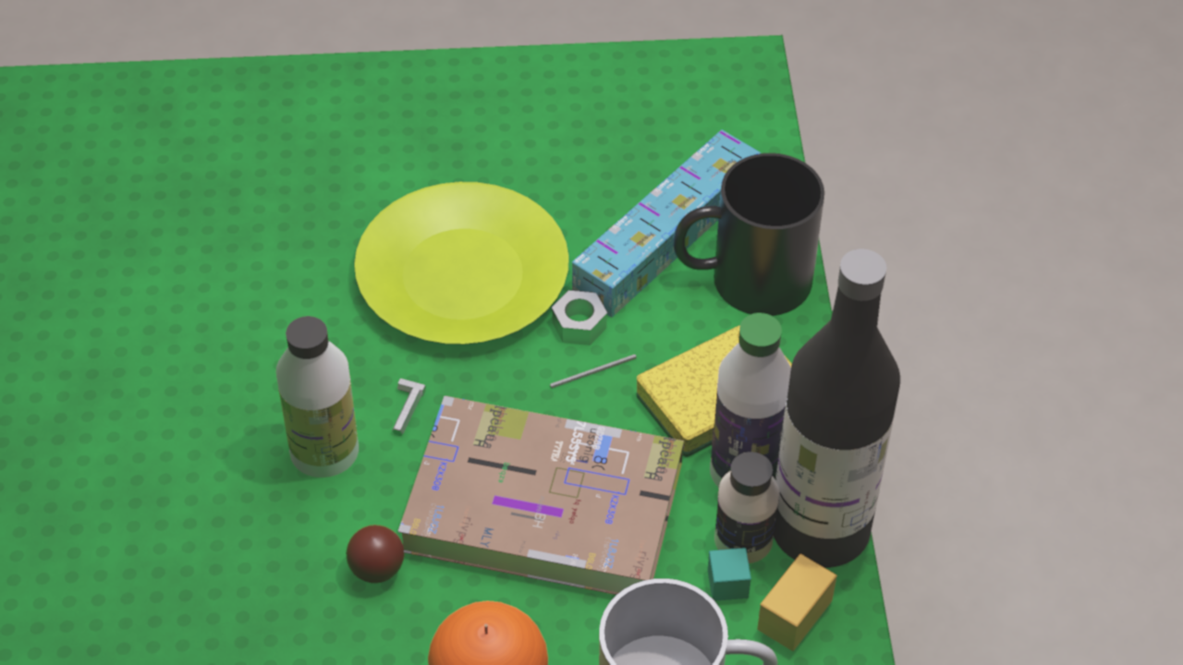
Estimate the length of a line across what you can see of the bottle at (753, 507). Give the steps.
Actual span ≈ 4.3 cm
Edge pixels: (717, 504), (777, 510)
Span in the image = √((777 − 717)² + (510 − 504)²) = 60 px
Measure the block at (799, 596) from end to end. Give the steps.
Actual span ≈ 6.3 cm
Edge pixels: (769, 636), (822, 567)
Span in the image = √((822 − 769)² + (636 − 567)²) = 87 px
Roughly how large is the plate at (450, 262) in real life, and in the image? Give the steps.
Actual span ≈ 17.4 cm
Edge pixels: (355, 262), (567, 262)
Span in the image = 567 − 355 = 212 px
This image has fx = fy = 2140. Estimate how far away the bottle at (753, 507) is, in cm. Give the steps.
Distance = focal length × actual span / span in the image = 2140 × 4.3 / 60 = 153.4 cm
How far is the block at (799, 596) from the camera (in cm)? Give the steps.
Distance = focal length × actual span / span in the image = 2140 × 6.3 / 87 = 155.0 cm
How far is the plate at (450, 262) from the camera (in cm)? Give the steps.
Distance = focal length × actual span / span in the image = 2140 × 17.4 / 212 = 175.6 cm
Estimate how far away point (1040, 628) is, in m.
2.437
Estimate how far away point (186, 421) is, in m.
1.677
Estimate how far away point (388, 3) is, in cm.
308.5
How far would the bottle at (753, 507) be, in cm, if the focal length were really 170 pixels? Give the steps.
Distance = focal length × actual span / span in the image = 170 × 4.3 / 60 = 12.2 cm
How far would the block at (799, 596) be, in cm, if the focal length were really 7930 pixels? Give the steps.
Distance = focal length × actual span / span in the image = 7930 × 6.3 / 87 = 574.2 cm
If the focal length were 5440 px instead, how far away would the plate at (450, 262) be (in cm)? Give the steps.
Distance = focal length × actual span / span in the image = 5440 × 17.4 / 212 = 446.5 cm
